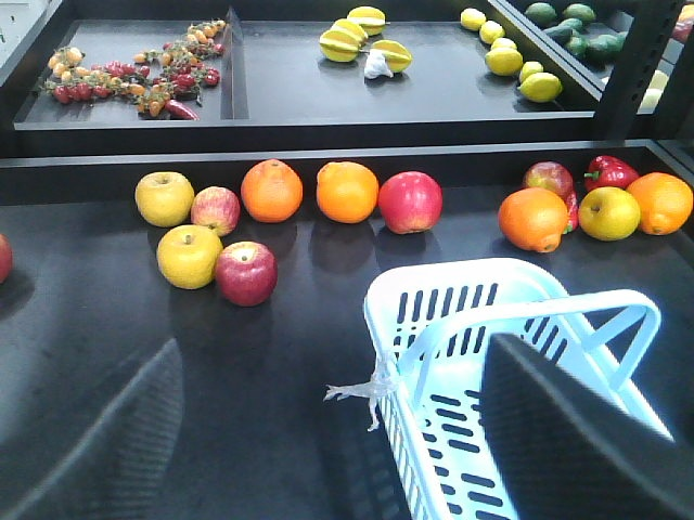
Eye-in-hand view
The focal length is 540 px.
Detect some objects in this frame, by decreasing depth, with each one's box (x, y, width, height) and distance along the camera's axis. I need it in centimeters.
1. yellow lemon: [460, 8, 27, 23], 145.2 cm
2. yellow lemon: [479, 21, 26, 23], 138.6 cm
3. yellow lemon: [485, 47, 38, 29], 123.3 cm
4. yellow lemon: [518, 72, 45, 31], 114.0 cm
5. string of small vegetables: [42, 20, 185, 100], 111.0 cm
6. red bell pepper: [584, 155, 56, 37], 86.3 cm
7. red apple: [522, 161, 53, 39], 83.2 cm
8. orange fruit: [627, 172, 67, 63], 79.1 cm
9. yellow apple: [579, 186, 62, 56], 77.3 cm
10. orange fruit: [317, 161, 63, 62], 77.0 cm
11. orange fruit: [241, 159, 62, 64], 76.6 cm
12. red apple: [377, 171, 65, 63], 75.6 cm
13. yellow apple: [134, 171, 60, 56], 74.7 cm
14. red apple: [191, 186, 50, 51], 74.4 cm
15. orange fruit: [498, 187, 71, 65], 74.4 cm
16. yellow apple: [156, 224, 67, 65], 66.1 cm
17. red apple: [215, 240, 63, 67], 64.2 cm
18. white plastic basket: [364, 258, 306, 262], 52.6 cm

